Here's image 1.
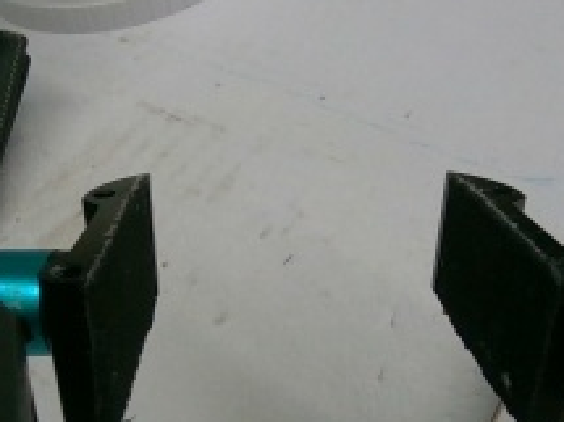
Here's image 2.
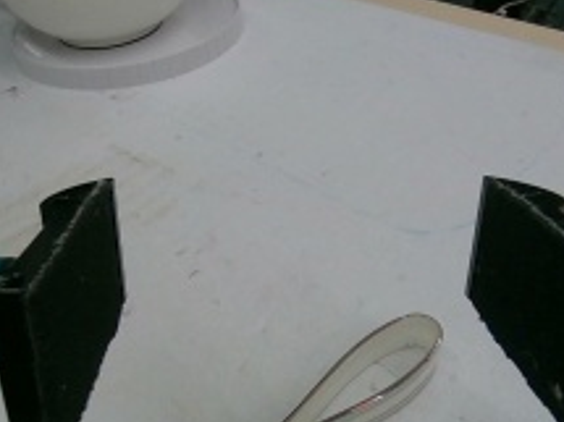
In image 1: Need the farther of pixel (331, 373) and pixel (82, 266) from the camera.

Pixel (331, 373).

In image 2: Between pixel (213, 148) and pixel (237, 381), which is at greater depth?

Pixel (213, 148).

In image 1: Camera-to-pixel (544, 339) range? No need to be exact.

80 mm.

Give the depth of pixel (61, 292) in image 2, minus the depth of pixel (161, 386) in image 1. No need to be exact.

-91 mm.

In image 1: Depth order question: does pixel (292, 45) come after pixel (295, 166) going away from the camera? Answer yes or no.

Yes.

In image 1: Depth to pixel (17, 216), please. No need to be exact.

225 mm.

